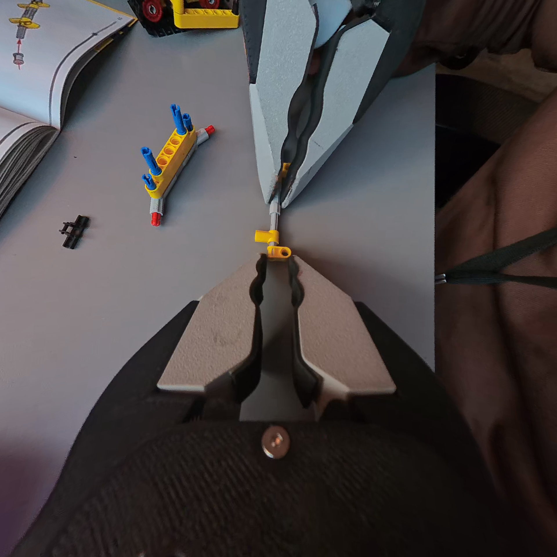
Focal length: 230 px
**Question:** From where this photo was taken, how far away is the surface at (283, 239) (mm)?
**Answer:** around 162 mm

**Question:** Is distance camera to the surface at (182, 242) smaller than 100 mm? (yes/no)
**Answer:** no

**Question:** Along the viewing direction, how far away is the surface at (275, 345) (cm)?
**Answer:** around 14.3 cm

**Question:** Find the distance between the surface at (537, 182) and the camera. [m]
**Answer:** around 0.171 m

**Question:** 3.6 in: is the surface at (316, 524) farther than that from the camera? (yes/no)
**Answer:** no

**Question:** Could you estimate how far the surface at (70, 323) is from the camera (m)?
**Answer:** around 0.128 m

